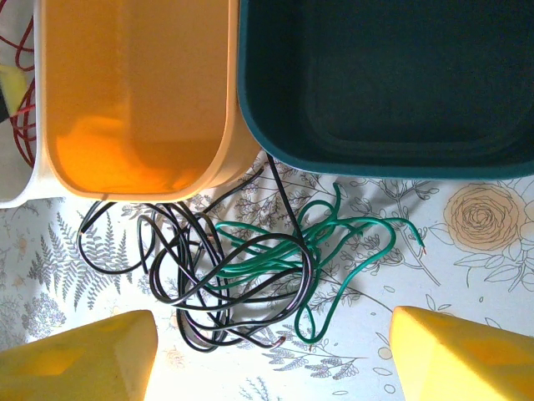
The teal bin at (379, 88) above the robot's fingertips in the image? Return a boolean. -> true
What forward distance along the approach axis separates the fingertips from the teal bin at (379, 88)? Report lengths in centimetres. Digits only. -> 14.3
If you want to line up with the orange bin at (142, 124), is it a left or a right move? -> left
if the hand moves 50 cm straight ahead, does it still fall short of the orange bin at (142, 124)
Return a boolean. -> false
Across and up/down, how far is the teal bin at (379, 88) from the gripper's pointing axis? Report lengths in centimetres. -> right: 6.8 / up: 4.9
